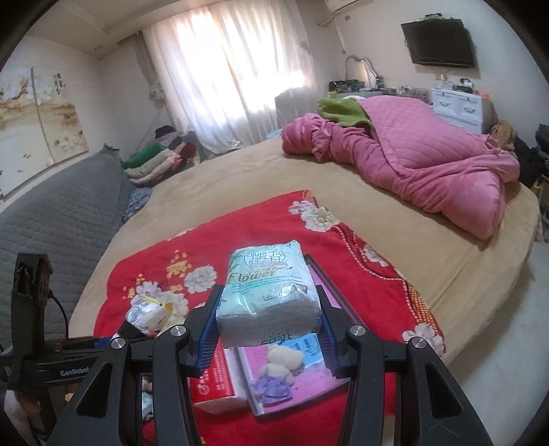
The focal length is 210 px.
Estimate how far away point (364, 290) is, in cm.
39.6
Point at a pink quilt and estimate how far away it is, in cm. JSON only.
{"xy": [443, 167], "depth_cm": 46.2}
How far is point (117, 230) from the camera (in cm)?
120.0
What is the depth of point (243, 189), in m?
1.01
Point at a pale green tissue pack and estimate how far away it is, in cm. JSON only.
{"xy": [269, 302], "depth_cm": 9.5}
